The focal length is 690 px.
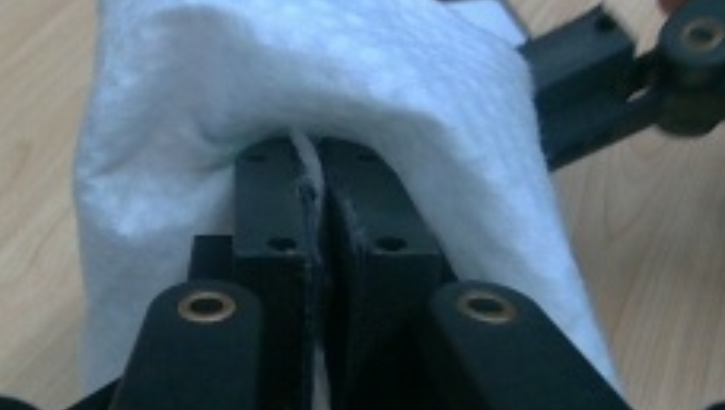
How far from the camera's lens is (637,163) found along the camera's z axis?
295 millimetres

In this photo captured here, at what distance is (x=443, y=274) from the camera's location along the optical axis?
81 millimetres

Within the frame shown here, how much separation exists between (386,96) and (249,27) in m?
0.026

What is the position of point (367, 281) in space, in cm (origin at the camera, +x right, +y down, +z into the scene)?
(0.0, 0.8, 7.8)

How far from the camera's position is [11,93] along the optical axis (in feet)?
0.956

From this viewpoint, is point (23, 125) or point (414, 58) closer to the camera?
point (414, 58)

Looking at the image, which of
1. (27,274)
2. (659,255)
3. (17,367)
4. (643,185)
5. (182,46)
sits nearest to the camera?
(182,46)

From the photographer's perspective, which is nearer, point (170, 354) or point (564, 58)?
point (170, 354)

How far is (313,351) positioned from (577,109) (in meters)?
0.055

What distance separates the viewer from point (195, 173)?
3.63 inches

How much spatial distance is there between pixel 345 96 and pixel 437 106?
1.3cm

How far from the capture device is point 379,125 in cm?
9.5

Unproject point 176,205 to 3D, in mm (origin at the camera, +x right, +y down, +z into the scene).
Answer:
(-26, 0, 92)

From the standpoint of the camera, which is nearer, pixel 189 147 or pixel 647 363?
pixel 189 147

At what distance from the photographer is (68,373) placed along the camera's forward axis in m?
0.215

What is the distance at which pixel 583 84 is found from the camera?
104 mm

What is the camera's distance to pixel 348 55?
0.318ft

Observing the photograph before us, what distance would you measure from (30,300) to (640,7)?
312 millimetres

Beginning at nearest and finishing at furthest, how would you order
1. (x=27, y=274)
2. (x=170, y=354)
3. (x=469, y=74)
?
1. (x=170, y=354)
2. (x=469, y=74)
3. (x=27, y=274)

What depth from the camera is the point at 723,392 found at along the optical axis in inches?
9.29

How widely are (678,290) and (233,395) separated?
23.1cm

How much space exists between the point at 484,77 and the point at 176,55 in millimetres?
46

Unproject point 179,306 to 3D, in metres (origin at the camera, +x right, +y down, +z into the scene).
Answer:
(-0.019, 0.011, 0.070)
